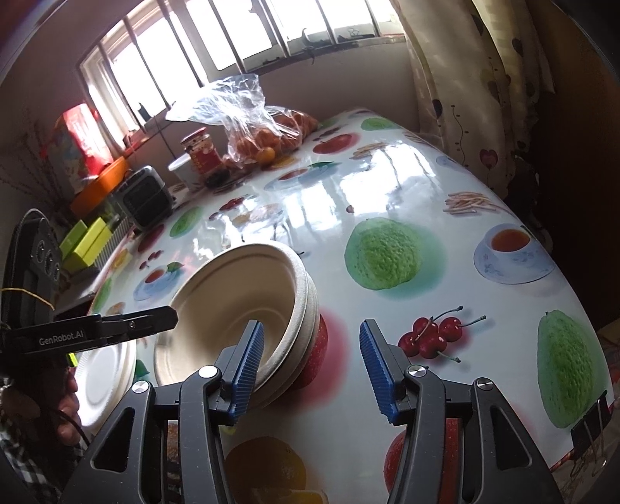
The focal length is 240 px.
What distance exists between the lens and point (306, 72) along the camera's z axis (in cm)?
51.9

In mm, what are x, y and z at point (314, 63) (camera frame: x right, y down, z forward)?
(15, -566, 498)

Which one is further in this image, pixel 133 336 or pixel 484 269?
pixel 484 269

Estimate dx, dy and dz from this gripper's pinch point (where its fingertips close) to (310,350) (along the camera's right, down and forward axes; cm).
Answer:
(0.0, 1.3, 0.1)

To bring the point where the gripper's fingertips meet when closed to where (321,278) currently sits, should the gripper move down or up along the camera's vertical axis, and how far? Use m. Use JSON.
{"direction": "up", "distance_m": 0.023}

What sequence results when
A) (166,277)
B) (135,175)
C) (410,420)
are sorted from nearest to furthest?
(410,420) < (166,277) < (135,175)

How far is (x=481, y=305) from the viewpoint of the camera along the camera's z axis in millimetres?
140

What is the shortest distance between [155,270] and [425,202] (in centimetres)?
40.6

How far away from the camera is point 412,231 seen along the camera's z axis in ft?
0.700

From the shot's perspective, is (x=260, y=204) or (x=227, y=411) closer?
(x=227, y=411)

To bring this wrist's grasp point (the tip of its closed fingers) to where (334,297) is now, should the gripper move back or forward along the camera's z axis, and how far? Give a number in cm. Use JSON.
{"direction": "forward", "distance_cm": 6.9}

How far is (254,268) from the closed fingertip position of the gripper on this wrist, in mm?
81

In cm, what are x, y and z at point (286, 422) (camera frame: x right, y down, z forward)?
(-1.6, 11.0, 13.9)

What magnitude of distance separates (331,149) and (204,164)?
0.272 metres

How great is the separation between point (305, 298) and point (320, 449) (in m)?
0.101

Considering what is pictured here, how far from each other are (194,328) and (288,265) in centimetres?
9.8

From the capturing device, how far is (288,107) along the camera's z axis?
589 mm

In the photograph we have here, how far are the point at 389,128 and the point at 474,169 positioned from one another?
20.4 centimetres

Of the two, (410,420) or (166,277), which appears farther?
(166,277)

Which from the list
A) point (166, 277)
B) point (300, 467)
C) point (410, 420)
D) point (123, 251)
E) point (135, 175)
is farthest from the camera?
point (123, 251)

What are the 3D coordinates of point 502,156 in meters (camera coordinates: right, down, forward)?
(0.394, -0.218, 0.331)

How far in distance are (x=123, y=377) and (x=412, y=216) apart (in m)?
0.359

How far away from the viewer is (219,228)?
13.67 inches

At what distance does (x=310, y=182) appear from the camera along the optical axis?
0.348 m

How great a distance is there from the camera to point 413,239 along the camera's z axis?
20.6cm

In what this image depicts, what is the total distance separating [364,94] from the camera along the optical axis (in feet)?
1.845

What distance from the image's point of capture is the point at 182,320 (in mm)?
174
